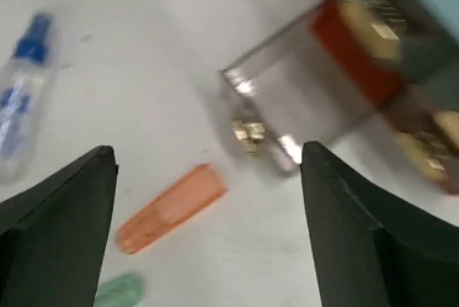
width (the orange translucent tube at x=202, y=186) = 0.025 m
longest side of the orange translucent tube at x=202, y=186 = 0.086 m
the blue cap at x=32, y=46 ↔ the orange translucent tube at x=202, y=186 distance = 0.163 m
